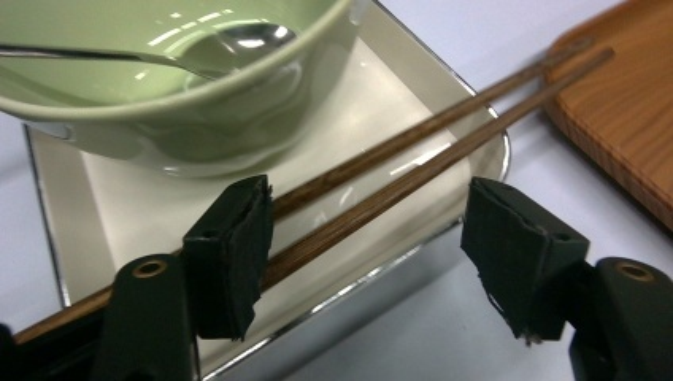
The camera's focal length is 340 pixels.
[INFO] the dish at (119, 197) distance from viewpoint (cm): 13.3
[INFO] camera range to the surface at (464, 180) (cm): 12.6
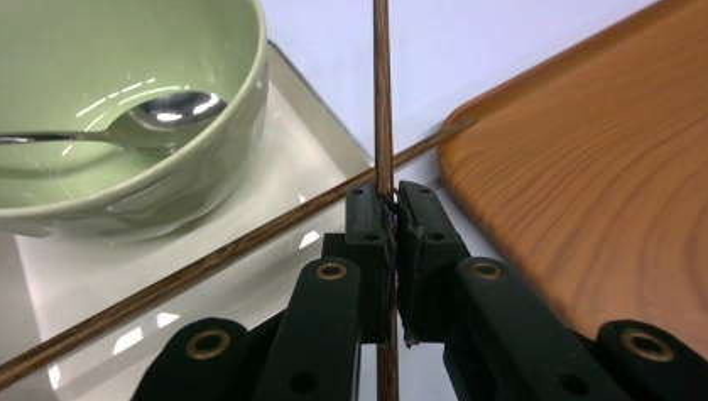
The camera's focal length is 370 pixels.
[INFO] the surface at (288, 97) distance from viewpoint (cm): 18.6
[INFO] camera range to the surface at (642, 308) (cm): 13.6
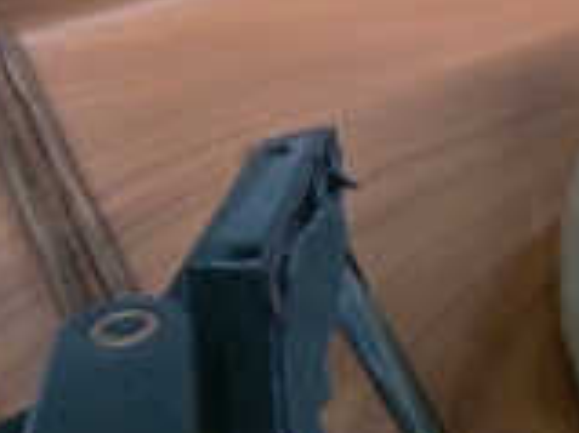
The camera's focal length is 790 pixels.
[INFO] the handle at (424, 427) distance from viewpoint (cm): 15.0
[INFO] camera range to the surface at (507, 92) (cm): 18.1
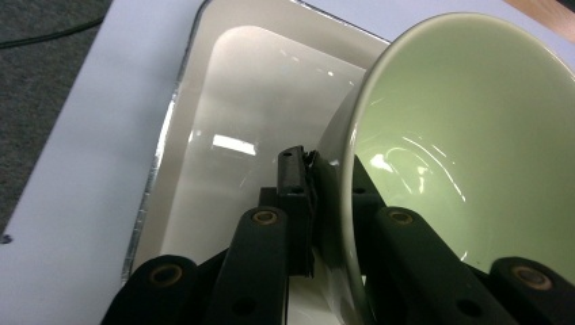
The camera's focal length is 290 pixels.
[INFO] the white square plate at (236, 127) distance from viewpoint (cm): 12.5
[INFO] camera range to the surface at (72, 230) (cm): 9.5
